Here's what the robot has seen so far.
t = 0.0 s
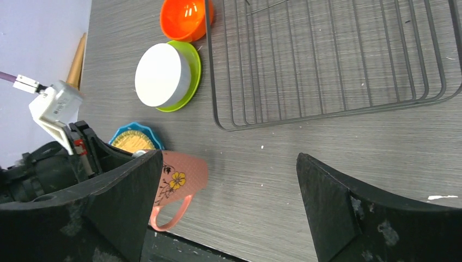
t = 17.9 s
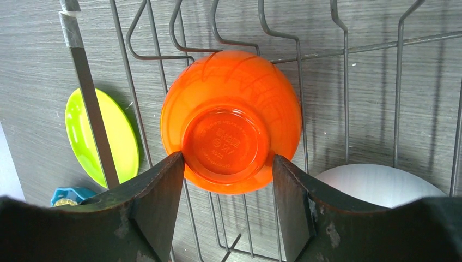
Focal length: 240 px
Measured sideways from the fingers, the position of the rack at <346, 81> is 91 mm right.
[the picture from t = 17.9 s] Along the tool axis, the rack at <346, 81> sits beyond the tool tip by 62 mm.
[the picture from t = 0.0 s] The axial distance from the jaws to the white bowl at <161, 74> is 269 mm.
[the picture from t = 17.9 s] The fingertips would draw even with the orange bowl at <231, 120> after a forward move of 9 mm.
